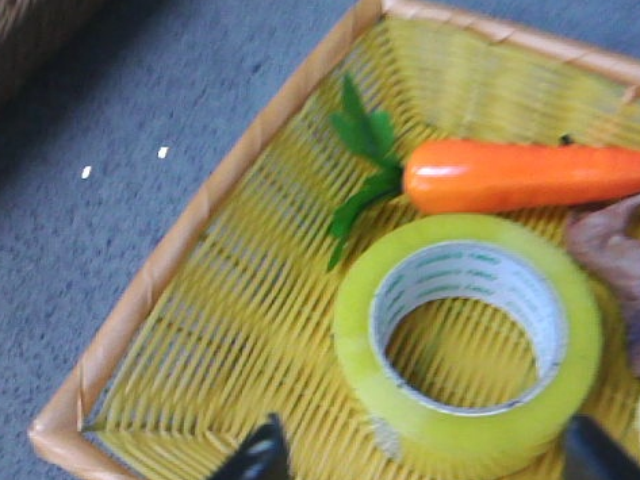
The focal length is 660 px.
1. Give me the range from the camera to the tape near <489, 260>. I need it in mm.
About 302 millimetres.
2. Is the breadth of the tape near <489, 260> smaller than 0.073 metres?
No.
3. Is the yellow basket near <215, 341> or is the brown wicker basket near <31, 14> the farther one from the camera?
The brown wicker basket.
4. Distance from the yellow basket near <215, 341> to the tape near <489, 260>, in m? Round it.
About 0.13 metres.
